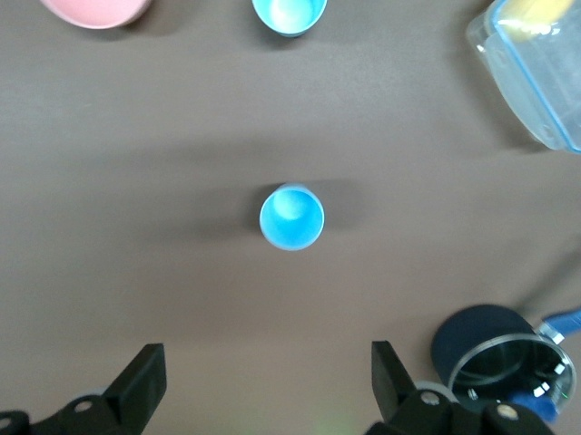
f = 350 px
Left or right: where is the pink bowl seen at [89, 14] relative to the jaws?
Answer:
The answer is left.
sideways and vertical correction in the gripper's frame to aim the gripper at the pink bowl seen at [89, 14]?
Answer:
Move the gripper 221 millimeters to the left and 267 millimeters up.
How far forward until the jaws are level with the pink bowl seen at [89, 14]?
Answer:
Estimated 271 millimeters.
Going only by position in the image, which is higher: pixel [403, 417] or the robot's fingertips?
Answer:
The robot's fingertips are higher in the image.
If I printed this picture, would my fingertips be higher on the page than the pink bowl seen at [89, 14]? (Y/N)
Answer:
N.
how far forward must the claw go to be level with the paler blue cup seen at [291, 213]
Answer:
334 millimeters in the pointing direction.
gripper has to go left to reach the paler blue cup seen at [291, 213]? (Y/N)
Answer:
N
